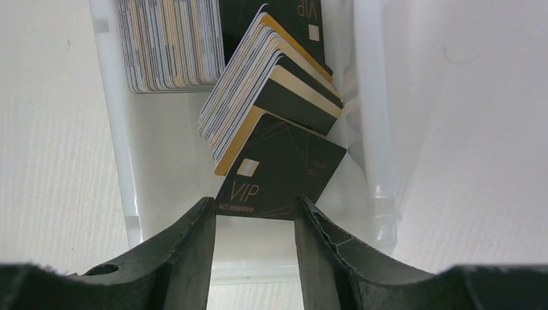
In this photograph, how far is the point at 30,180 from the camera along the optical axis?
0.246 meters

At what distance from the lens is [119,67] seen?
152mm

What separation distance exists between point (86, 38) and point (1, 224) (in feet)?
0.518

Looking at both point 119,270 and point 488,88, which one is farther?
point 488,88

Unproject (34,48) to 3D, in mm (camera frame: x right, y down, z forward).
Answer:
(-166, -73, 232)

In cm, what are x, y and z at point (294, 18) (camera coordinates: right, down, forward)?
(1.0, -6.8, 17.5)

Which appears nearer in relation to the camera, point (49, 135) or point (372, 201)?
point (372, 201)

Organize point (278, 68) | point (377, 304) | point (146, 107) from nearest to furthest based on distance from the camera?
point (377, 304) < point (278, 68) < point (146, 107)

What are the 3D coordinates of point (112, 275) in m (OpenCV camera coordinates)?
(-0.032, 0.024, 0.066)

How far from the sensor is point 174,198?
23.4 centimetres

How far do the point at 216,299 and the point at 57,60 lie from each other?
200 millimetres

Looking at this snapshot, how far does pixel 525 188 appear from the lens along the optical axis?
0.212 m

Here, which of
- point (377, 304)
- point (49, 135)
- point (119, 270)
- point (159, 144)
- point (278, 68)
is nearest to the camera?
point (377, 304)

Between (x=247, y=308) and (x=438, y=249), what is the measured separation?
13.3 centimetres

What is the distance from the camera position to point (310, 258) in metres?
0.101

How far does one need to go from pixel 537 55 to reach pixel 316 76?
0.134 meters

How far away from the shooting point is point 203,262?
10.8 cm

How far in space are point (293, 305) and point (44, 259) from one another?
19.1cm

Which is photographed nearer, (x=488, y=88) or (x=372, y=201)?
(x=372, y=201)

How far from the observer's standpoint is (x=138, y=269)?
0.237ft

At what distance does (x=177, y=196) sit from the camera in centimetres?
23.4

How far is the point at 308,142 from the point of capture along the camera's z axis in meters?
0.174

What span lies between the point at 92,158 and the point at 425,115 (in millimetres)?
222
